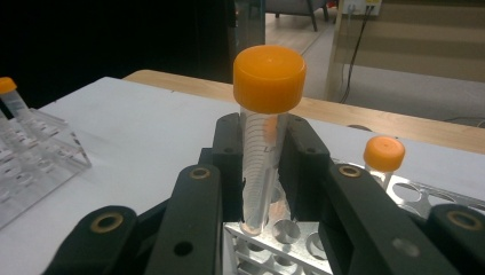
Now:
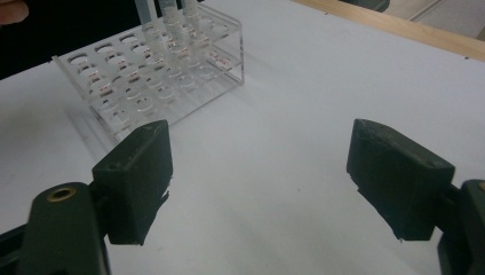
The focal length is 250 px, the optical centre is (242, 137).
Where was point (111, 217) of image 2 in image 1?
on the gripper
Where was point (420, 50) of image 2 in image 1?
[235, 110]
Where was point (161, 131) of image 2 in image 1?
on the gripper
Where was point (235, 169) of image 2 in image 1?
hidden
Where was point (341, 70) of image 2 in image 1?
[176, 137]
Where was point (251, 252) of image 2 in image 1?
out of view
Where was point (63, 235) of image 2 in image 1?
on the gripper
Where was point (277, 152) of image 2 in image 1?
hidden
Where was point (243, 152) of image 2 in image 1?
hidden
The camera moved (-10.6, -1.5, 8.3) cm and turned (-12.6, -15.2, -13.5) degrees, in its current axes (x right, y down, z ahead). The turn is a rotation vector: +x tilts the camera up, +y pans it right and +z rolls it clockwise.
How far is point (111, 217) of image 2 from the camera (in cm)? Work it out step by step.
In image 1: it moves with the camera, so can't triangulate
Depth ≈ 7.1 cm
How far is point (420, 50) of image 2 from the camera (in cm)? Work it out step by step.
In image 1: (235, 110)
Lens distortion: small
With the camera's turn undone = (235, 110) rotated by (12.6, 15.2, 13.5) degrees = (318, 58)
Shift in x = 318 - 420 = -102 px
Pixels from centre = 318 - 242 = 76 px
Depth = (focal length · move right - pixels from centre · move ahead) / shift = (250 · (-10.6) - 76 · 8.3) / (-102) = (-2650 - 630.8) / (-102) = -3280.8 / (-102) = 32.2 cm
